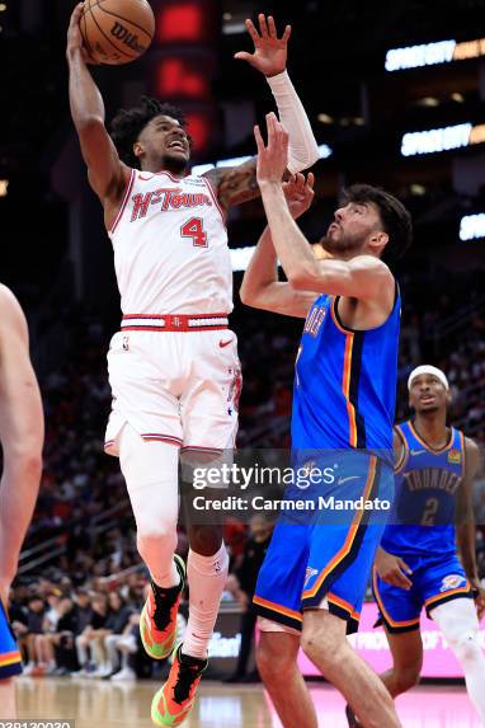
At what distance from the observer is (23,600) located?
789 inches

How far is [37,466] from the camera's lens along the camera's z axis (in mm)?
3689

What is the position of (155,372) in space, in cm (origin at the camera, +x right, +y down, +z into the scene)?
(-46, 5, 654)

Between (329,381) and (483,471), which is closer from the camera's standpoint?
(329,381)

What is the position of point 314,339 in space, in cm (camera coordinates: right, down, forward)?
(36, -12, 633)

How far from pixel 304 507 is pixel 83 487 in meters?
20.6

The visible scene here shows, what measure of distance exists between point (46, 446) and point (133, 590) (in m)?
11.7

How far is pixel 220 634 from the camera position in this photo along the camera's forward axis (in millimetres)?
16081

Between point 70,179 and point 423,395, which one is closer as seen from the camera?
point 423,395

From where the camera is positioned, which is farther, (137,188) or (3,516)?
(137,188)

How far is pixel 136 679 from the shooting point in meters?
17.2

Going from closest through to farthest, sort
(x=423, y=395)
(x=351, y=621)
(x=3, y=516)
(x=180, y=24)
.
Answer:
1. (x=3, y=516)
2. (x=351, y=621)
3. (x=423, y=395)
4. (x=180, y=24)

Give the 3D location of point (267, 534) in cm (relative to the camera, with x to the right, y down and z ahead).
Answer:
(30, 207, 1520)

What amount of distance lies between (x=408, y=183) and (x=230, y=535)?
17534mm

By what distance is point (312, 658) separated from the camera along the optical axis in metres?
5.56

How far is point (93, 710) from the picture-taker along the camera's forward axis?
12029 millimetres

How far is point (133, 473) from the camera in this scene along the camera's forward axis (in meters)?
6.43

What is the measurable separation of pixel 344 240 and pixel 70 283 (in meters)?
30.8

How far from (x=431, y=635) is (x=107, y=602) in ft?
19.1

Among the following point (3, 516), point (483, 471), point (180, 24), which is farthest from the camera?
point (180, 24)

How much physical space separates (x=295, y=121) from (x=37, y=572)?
1868cm

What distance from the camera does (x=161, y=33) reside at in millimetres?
34752

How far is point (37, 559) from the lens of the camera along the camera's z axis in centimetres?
2449
